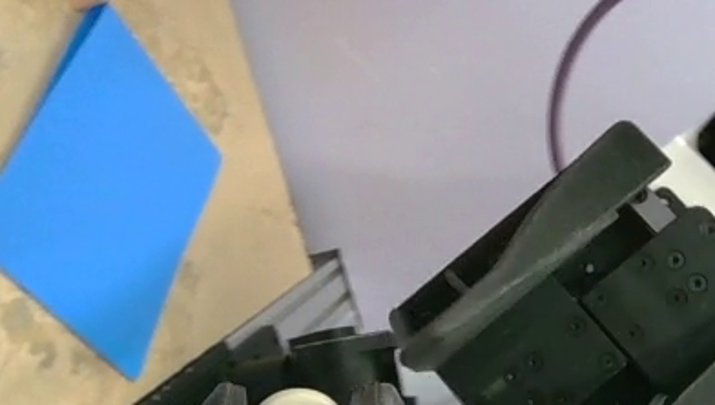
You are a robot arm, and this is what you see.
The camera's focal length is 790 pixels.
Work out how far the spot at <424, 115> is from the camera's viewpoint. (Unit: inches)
32.5 in
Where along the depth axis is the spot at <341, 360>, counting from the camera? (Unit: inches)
21.3 in
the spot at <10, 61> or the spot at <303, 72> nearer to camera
The spot at <10, 61>
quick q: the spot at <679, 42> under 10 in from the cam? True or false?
False
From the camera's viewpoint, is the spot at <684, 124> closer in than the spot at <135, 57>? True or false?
False
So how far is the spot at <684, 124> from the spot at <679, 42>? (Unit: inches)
3.0 in
